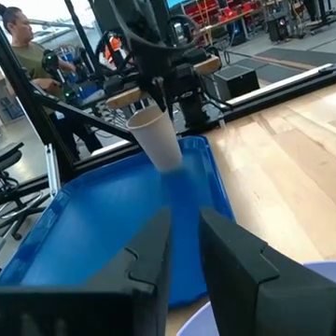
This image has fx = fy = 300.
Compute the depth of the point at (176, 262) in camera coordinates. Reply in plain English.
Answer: The camera is 35.5 cm from the point at (176, 262).
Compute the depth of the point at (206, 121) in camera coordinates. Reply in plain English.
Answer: The camera is 71.7 cm from the point at (206, 121).
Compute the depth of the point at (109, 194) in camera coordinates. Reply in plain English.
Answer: The camera is 60.7 cm from the point at (109, 194).
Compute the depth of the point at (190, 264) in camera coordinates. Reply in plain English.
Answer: The camera is 34.4 cm from the point at (190, 264).
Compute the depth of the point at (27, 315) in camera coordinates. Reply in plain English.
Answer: The camera is 3.3 cm from the point at (27, 315).
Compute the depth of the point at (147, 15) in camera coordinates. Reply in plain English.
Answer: The camera is 47.4 cm from the point at (147, 15).
